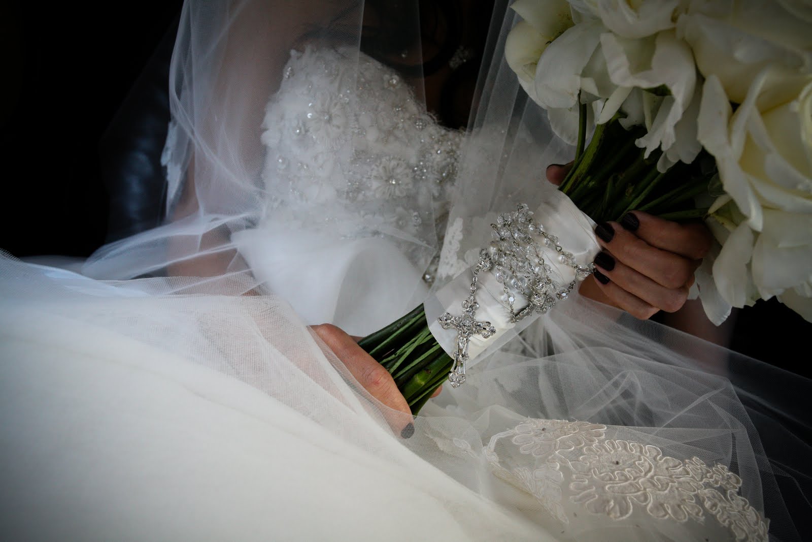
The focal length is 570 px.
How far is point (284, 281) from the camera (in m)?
0.497
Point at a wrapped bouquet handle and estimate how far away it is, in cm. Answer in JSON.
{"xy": [489, 297], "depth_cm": 36.1}
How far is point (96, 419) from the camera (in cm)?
29.8
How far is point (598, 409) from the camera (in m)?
0.429
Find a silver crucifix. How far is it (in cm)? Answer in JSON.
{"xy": [464, 337], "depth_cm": 36.1}
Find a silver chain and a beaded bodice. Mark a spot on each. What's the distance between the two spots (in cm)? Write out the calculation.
Silver chain: pixel (513, 280), depth ≈ 35.3 cm
Beaded bodice: pixel (355, 149), depth ≈ 49.4 cm
Difference in the image plane ≈ 15.8 cm
Depth difference = 49.4 - 35.3 = 14.1 cm
Total distance = √(difference in the image plane² + depth difference²) = √(15.8² + 14.1²) = 21.2 cm
